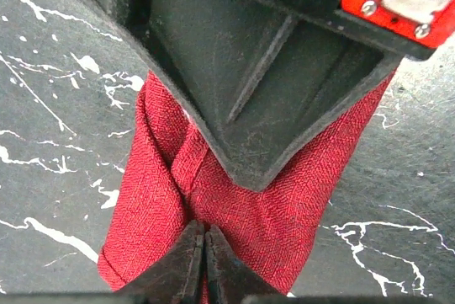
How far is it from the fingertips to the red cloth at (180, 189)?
1.9 cm

